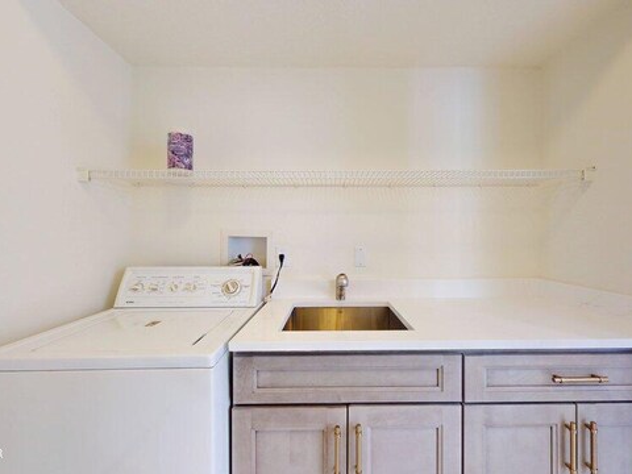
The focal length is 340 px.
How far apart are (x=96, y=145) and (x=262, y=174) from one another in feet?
2.28

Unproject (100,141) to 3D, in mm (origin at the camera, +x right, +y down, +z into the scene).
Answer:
(-923, -412, 1514)

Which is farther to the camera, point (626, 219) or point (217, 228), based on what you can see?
point (217, 228)

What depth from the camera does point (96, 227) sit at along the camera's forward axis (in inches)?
58.3

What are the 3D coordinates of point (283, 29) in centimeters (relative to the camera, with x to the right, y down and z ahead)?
(-13, -85, 140)

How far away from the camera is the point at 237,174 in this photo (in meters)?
1.48

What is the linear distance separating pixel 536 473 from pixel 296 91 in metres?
1.79

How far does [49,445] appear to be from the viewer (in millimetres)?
884

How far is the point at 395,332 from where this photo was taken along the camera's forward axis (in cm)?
108

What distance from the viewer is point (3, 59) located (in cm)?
107

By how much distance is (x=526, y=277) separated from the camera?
166 cm

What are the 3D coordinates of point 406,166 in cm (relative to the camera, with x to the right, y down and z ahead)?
(46, -36, 169)

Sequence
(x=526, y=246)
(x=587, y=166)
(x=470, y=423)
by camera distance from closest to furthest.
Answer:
(x=470, y=423)
(x=587, y=166)
(x=526, y=246)

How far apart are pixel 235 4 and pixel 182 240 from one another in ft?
3.48

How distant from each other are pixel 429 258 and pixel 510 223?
45cm

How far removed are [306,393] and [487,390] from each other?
0.55 m

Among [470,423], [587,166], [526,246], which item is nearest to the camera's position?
[470,423]

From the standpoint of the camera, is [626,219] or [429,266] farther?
[429,266]

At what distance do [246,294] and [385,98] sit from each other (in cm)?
117

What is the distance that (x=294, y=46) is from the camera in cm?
152

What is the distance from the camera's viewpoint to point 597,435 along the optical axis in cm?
97

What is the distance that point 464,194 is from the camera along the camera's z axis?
5.49ft

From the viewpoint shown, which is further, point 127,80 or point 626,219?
point 127,80
